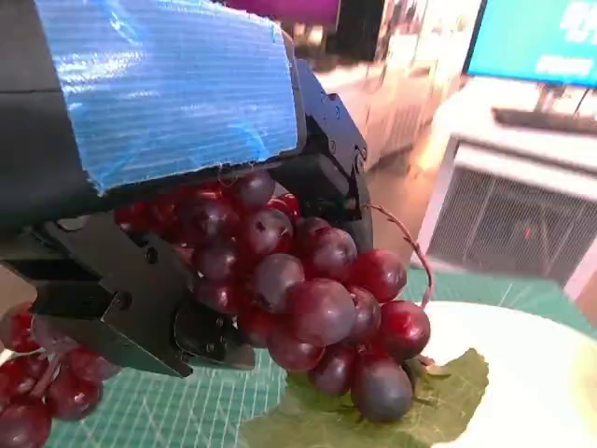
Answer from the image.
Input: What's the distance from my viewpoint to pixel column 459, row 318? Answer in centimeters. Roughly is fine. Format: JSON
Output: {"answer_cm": 34}
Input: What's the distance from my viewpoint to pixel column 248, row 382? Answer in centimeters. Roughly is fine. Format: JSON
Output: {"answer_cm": 31}
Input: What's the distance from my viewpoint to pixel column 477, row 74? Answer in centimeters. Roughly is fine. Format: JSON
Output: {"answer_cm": 109}
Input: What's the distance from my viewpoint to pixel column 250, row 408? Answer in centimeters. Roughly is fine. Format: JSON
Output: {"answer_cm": 29}
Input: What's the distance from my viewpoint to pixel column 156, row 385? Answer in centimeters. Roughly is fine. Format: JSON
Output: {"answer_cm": 29}
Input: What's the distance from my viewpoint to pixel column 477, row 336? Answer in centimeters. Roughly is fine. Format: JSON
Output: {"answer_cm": 33}
